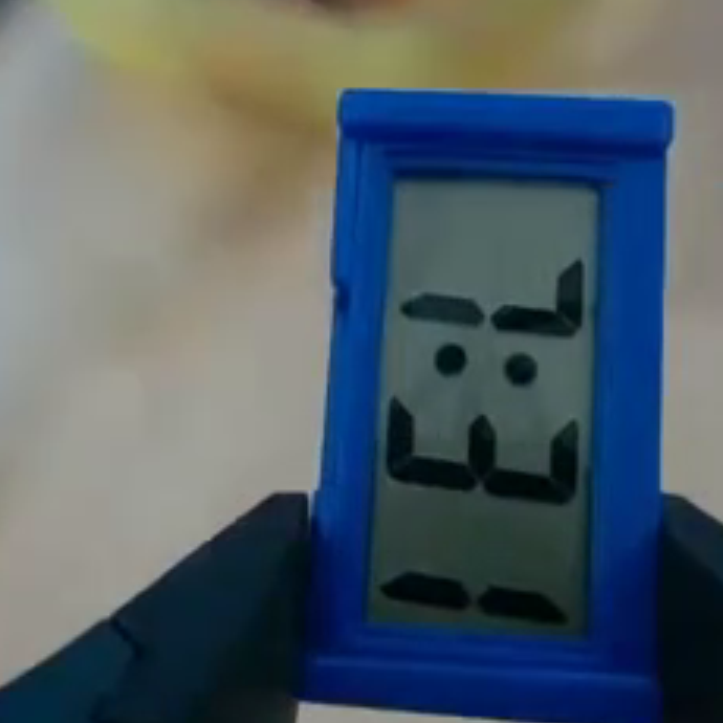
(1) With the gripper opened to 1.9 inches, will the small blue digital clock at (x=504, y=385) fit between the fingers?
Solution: Yes.
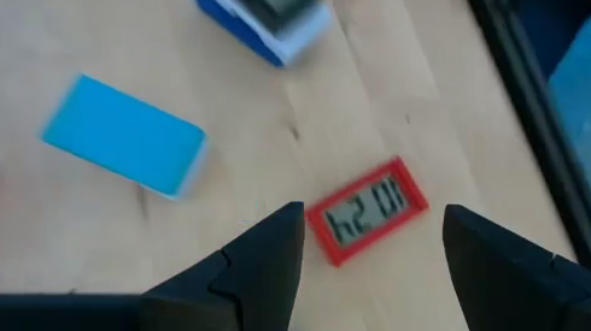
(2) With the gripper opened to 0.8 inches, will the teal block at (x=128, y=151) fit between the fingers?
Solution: No.
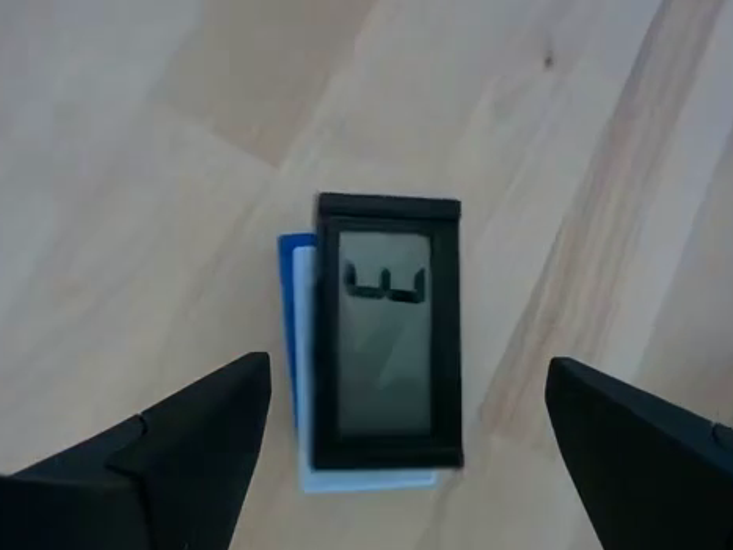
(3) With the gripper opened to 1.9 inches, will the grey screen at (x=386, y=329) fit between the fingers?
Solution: Yes.
